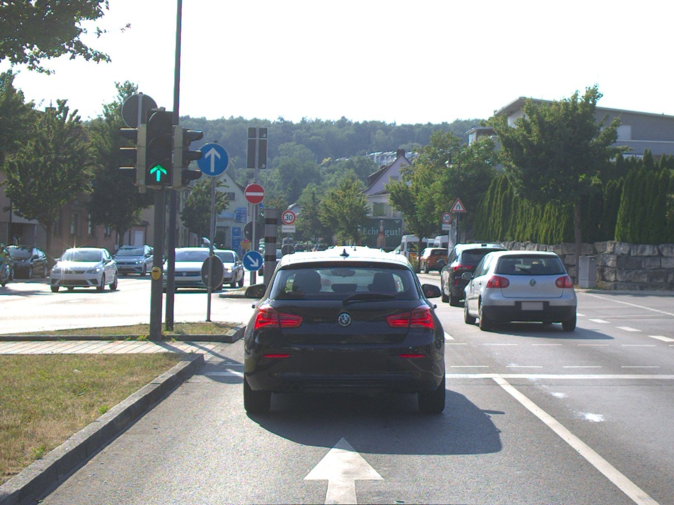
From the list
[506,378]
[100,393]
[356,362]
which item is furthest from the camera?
[506,378]

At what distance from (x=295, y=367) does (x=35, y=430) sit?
7.15ft

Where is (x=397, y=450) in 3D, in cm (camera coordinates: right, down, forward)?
(45, 146, 1071)

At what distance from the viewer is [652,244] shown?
51.2 meters

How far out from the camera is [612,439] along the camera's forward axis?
1135 centimetres

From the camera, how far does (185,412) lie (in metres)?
13.1

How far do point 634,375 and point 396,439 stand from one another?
6654 millimetres

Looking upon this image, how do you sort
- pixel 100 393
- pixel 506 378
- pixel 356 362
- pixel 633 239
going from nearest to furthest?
1. pixel 356 362
2. pixel 100 393
3. pixel 506 378
4. pixel 633 239

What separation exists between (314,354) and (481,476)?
8.04 feet

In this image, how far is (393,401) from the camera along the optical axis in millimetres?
12324

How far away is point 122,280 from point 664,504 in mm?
41641

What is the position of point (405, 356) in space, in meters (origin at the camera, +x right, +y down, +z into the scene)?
(0.55, 0.84, 11.71)

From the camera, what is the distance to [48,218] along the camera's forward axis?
7973 cm

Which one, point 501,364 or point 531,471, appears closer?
point 531,471

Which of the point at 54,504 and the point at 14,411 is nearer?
the point at 54,504

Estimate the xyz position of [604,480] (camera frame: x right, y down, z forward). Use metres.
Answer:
(1.73, 1.47, 9.34)

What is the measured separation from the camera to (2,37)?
1008 centimetres

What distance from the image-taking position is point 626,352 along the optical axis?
68.5ft

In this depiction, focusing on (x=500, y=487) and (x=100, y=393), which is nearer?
(x=500, y=487)

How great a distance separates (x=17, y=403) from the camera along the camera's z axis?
12926mm

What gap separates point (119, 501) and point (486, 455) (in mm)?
2963

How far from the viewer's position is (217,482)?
926 cm

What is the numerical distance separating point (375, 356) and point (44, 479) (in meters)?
3.80
